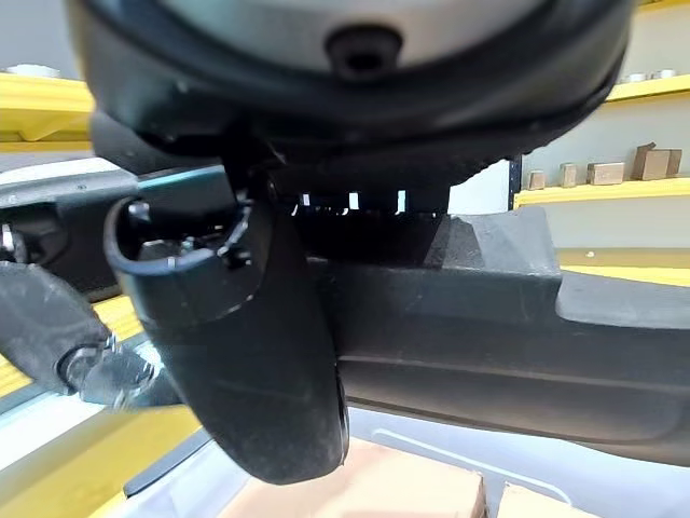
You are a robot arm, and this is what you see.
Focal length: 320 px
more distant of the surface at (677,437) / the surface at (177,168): surface at (677,437)
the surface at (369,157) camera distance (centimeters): 6.8
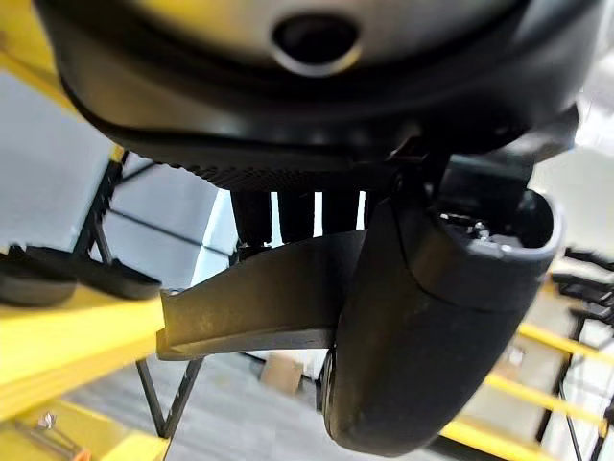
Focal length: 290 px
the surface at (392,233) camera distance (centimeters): 7.5
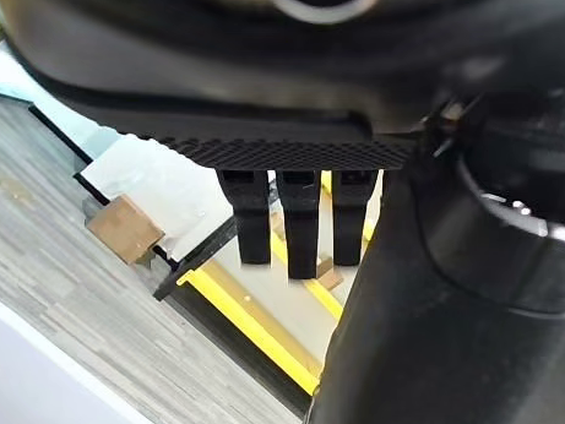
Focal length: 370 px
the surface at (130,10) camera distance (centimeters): 6.7
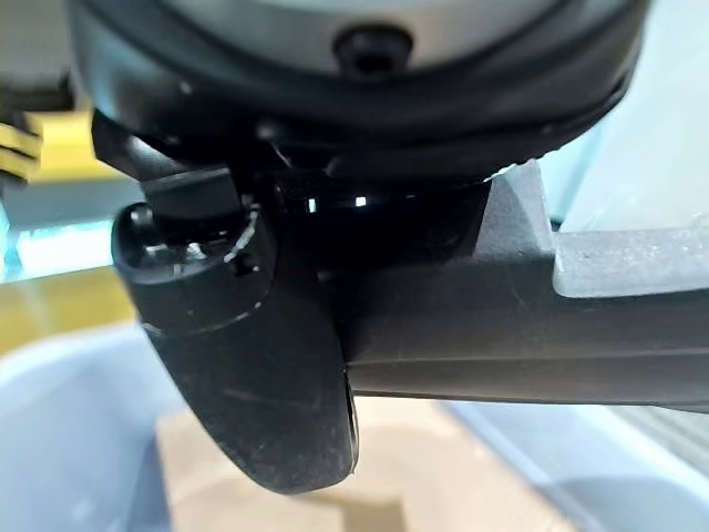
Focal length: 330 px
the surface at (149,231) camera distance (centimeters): 6.9
